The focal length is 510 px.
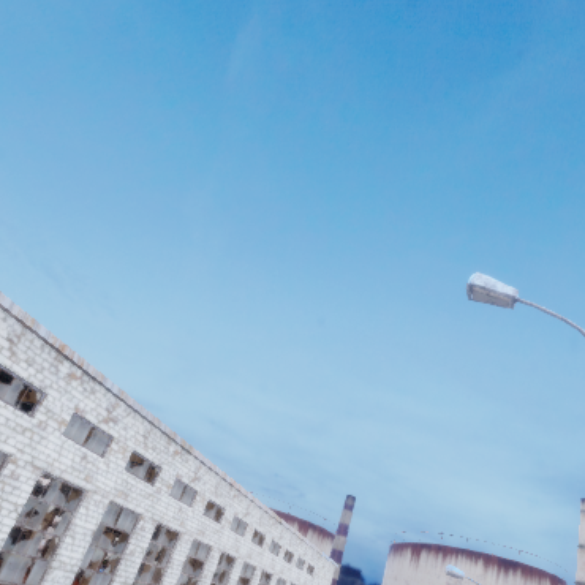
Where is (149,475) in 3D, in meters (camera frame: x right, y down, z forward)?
(-10.53, 13.98, 37.85)

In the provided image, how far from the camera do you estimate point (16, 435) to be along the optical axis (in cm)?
1927

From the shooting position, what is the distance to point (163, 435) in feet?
89.2

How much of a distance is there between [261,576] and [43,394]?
106 feet

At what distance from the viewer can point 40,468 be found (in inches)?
795

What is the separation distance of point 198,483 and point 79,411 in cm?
1129

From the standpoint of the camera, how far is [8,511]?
1897 cm

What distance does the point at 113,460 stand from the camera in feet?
78.0

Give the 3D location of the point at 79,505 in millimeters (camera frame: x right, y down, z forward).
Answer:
(-9124, 9434, 22161)

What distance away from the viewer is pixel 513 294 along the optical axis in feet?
26.9

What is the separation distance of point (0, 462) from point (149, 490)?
8945 mm

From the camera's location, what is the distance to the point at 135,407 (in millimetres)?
24630

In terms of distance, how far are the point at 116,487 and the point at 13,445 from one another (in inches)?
250

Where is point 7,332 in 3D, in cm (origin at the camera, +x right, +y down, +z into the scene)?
(-967, 166, 1898)

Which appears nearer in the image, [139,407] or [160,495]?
[139,407]

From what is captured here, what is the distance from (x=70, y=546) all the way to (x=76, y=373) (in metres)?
7.47

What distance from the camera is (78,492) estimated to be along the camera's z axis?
76.3 feet

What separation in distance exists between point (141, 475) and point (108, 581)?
1414 cm

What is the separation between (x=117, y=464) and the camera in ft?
79.0
